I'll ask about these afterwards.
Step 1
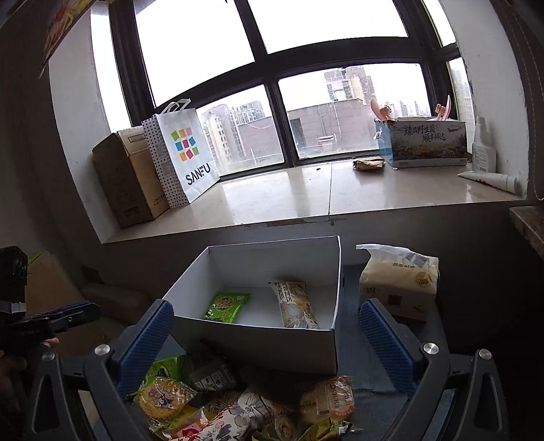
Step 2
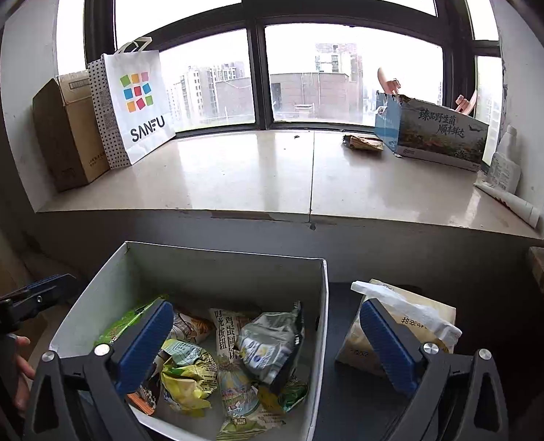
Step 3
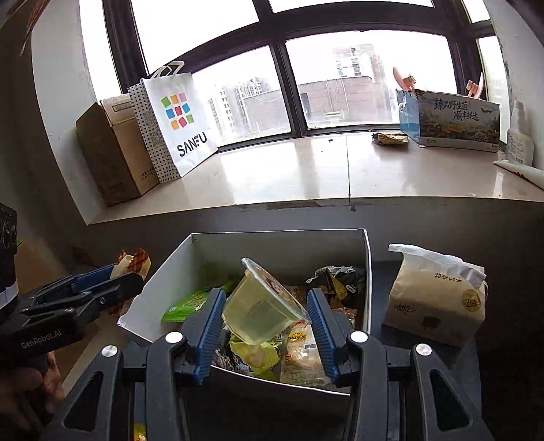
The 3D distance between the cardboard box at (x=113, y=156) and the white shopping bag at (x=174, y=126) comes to 0.244 meters.
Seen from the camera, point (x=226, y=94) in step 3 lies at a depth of 0.852 meters.
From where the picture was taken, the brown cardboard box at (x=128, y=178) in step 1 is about 0.745 meters away.
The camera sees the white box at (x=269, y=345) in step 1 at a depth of 0.264 meters.
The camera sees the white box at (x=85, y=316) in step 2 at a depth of 0.197 meters.
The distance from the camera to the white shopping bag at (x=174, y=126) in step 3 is 0.719 meters.
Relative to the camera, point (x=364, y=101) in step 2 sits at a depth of 0.677 meters.
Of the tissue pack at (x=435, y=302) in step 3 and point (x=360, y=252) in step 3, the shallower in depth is the tissue pack at (x=435, y=302) in step 3.
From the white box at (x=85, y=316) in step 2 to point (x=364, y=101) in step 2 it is 0.929 meters.
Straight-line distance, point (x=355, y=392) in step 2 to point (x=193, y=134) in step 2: 0.928 meters.
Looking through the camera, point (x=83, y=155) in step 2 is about 0.497 meters away.
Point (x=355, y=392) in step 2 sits 0.202 meters from the camera.
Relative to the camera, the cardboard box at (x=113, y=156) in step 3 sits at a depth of 0.623 meters.
